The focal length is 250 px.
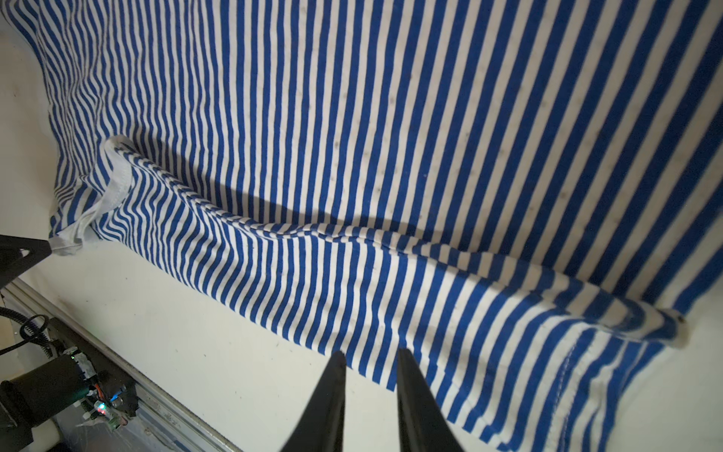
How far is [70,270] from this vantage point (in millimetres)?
328

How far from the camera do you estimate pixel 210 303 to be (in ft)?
0.736

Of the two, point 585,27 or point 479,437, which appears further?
point 479,437

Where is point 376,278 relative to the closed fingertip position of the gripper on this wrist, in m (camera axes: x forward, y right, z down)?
(0.056, 0.006, -0.018)

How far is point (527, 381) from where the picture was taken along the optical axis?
0.132 m

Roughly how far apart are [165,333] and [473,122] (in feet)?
1.148

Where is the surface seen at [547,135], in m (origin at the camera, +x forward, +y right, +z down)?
(0.104, 0.073, -0.032)

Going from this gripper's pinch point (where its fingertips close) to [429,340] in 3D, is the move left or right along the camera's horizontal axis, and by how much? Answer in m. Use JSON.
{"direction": "right", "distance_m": 0.036}

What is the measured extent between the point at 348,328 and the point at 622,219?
151 mm

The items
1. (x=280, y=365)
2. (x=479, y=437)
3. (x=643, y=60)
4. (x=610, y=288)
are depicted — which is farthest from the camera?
(x=280, y=365)

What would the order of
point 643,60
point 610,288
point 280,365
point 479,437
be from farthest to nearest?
point 280,365 → point 479,437 → point 610,288 → point 643,60

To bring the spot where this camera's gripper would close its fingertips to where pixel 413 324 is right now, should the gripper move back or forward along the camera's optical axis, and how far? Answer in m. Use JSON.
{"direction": "forward", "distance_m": 0.055}

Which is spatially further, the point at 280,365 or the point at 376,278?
the point at 280,365

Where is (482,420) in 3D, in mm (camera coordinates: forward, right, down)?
(147, 66, 110)

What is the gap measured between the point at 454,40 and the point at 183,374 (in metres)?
0.379

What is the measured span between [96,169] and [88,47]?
3.82 inches

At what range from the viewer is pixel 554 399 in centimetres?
12.9

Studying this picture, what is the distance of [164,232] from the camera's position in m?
0.218

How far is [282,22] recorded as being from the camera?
0.135 m

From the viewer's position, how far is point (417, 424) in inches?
2.19

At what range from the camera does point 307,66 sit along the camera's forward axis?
0.444 ft

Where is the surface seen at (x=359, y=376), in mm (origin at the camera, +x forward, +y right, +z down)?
(177, -7, 102)

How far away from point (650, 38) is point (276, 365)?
0.904 ft

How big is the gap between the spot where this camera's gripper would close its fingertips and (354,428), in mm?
140

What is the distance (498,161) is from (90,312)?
0.506 m

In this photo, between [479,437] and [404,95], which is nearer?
[404,95]

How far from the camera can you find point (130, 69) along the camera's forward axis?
190 mm
